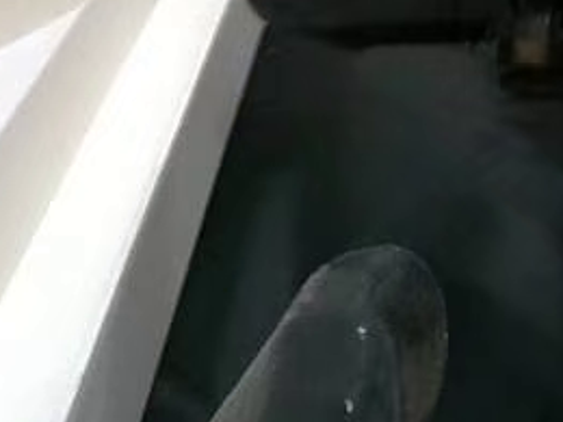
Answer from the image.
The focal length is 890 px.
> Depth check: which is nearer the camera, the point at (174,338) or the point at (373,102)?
The point at (174,338)
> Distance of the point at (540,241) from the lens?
22.5 centimetres
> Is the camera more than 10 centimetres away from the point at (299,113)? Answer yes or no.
Yes
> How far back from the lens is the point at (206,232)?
24.2 centimetres
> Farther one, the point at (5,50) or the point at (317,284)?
The point at (5,50)
